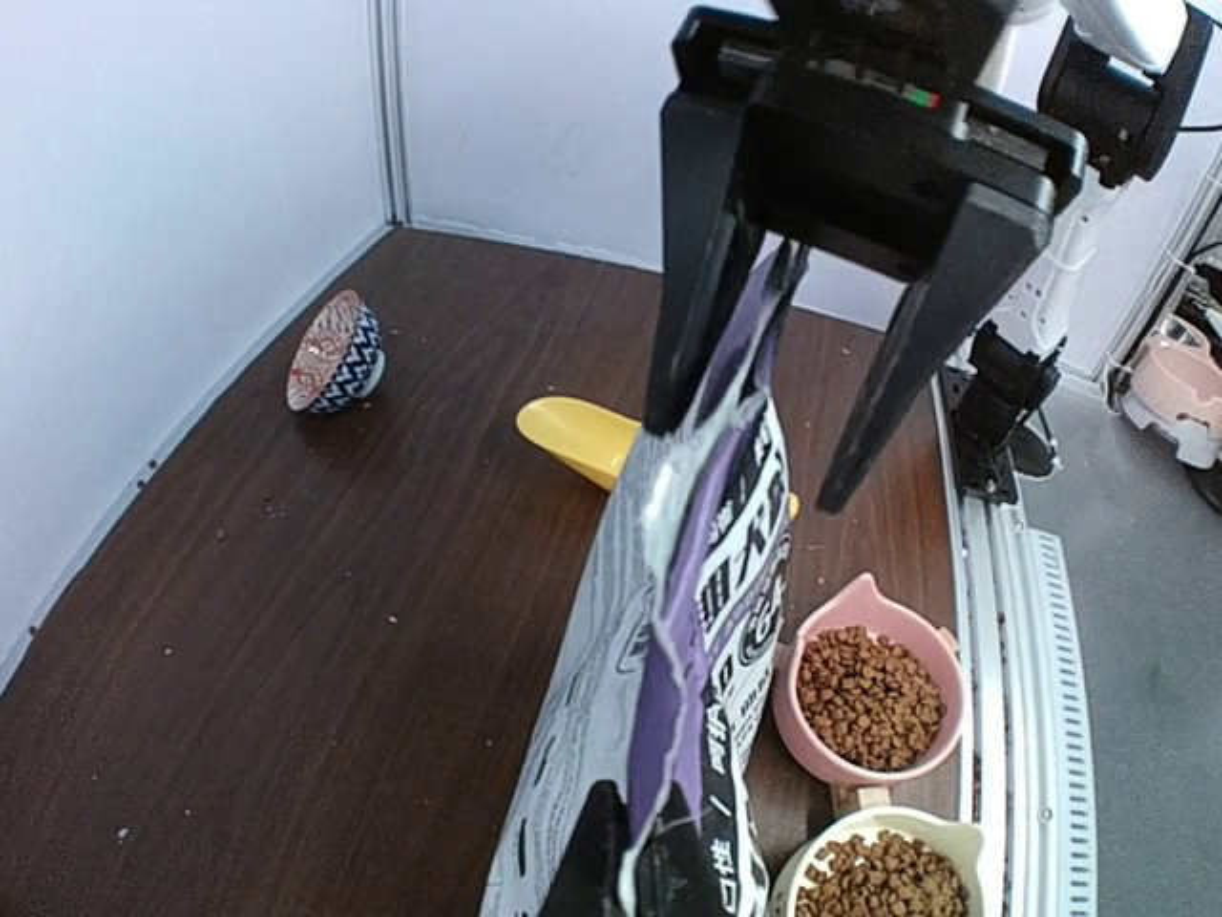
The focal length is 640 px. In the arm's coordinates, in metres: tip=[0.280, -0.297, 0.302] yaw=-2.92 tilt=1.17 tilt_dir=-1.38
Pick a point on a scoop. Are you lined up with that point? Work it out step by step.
Scoop: pixel (587, 438)
Spot straight below the gripper: (635, 811)
Offset right in the picture ≈ -0.022 m
Offset up in the picture ≈ 0.327 m
Picture right, in the arm's axes = (cos(yaw), sin(yaw)) = (cos(-2.92), sin(-2.92)) = (-0.976, -0.220)
Picture up, in the arm's axes = (-sin(yaw), cos(yaw)) = (0.220, -0.976)
Move = offset right × picture right + offset up × picture up = -0.022 × (-0.976, -0.220) + 0.327 × (0.220, -0.976) = (0.093, -0.314) m
Target = tip + move = (0.280, -0.297) + (0.093, -0.314) = (0.373, -0.611) m
Length of the move = √(0.093² + (-0.314)²) = 0.327 m
Lined up (within 0.02 m)? 0.327 ≥ 0.02, so no
